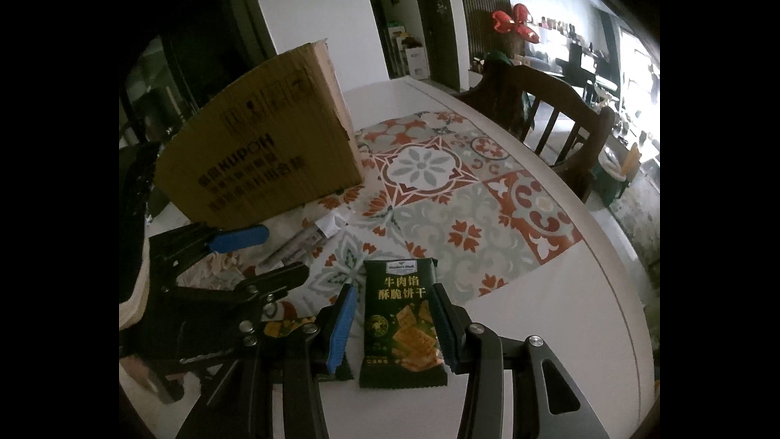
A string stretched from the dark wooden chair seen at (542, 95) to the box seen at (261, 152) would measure 0.479 m.
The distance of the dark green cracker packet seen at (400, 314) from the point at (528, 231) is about 0.121 m.
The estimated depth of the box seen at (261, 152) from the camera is 0.146 m.
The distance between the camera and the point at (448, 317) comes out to 0.079 m.
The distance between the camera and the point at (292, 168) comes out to 0.171 m.
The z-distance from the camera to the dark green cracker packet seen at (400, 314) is 0.119 m.
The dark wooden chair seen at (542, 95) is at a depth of 0.268 m.
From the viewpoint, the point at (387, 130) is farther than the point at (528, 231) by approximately 0.129 m.
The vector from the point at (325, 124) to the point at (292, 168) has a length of 0.053 m.
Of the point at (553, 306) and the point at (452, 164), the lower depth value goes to the point at (553, 306).
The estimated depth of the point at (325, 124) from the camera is 0.147 m.
